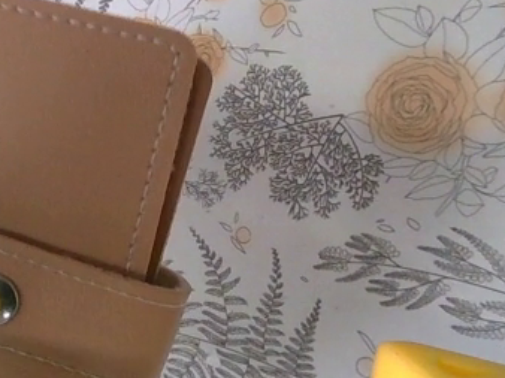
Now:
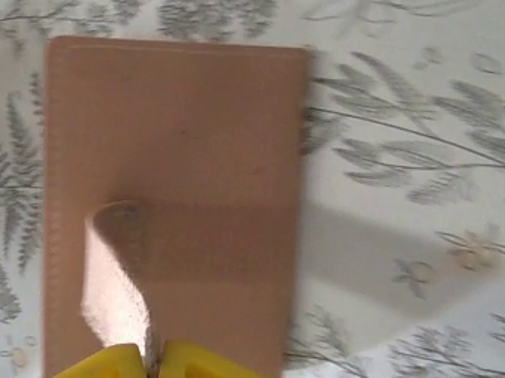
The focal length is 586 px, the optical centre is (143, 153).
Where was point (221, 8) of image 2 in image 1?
[329, 183]
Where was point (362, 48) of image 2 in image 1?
[458, 224]
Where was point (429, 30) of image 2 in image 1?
out of view
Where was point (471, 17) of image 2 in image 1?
out of view
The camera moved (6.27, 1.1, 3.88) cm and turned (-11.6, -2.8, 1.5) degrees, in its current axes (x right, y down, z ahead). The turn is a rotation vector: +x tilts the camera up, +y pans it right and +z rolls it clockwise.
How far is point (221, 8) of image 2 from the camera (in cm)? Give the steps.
Match in image 1: (329, 183)
Lens distortion: small
Without the rotation = (329, 183) rotated by (11.6, 2.8, -1.5) degrees = (363, 58)
Parallax in x = 363 - 221 = 142 px
Pixels from centre = 363 - 143 = 220 px
Depth = (focal length × move right - pixels from centre × move ahead) / parallax = (586 × 6.27 - 220 × 3.88) / 142 = (3674.22 - 853.6) / 142 = 2820.62 / 142 = 19.9 cm
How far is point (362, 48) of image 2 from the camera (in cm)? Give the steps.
Match in image 1: (458, 224)
Lens distortion: small
Without the rotation = (458, 224) rotated by (11.6, 2.8, -1.5) degrees = (495, 96)
Parallax in x = 495 - 362 = 133 px
Pixels from centre = 495 - 143 = 352 px
Depth = (focal length × move right - pixels from centre × move ahead) / parallax = (586 × 6.27 - 352 × 3.88) / 133 = (3674.22 - 1365.76) / 133 = 2308.46 / 133 = 17.4 cm
